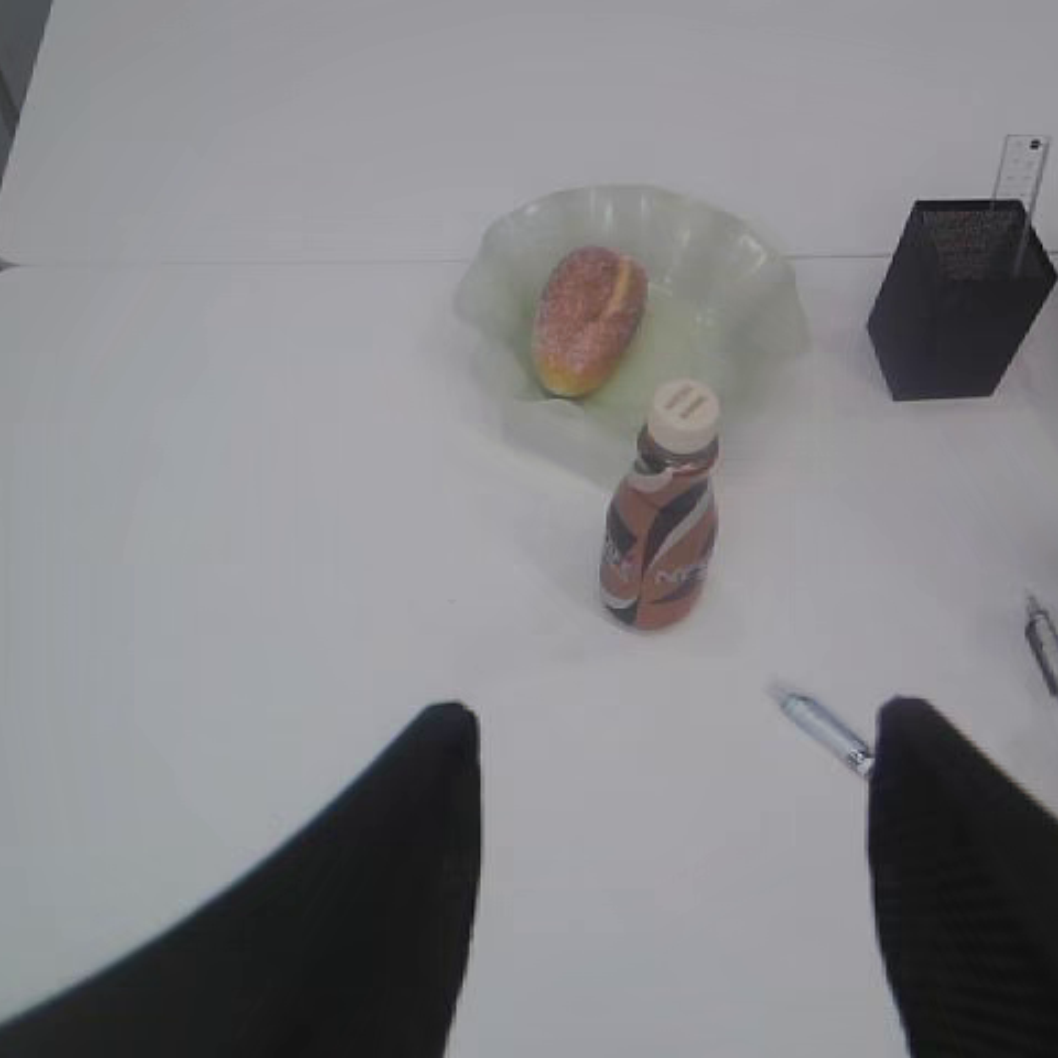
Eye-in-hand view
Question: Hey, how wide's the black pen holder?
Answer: 9.3 cm

